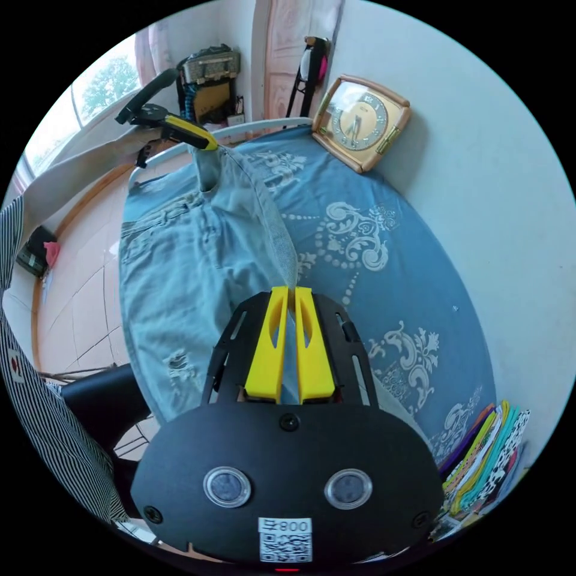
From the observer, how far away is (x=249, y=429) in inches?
1.61

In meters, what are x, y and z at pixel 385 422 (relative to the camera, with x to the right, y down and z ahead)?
(0.032, 0.044, 0.042)

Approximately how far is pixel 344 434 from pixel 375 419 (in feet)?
0.041

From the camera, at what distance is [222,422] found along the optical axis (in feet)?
0.138

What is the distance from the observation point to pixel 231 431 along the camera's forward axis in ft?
0.131

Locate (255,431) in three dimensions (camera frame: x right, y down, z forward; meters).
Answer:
(-0.011, 0.042, 0.041)

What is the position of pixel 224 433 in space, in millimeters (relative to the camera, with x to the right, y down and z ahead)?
(-20, 43, 39)

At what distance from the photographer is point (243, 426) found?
0.042 m

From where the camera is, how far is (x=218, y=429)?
0.040 metres

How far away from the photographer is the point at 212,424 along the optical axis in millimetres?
41

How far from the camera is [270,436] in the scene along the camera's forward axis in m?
0.040

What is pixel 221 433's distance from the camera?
0.039 meters

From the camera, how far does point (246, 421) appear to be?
0.142 ft
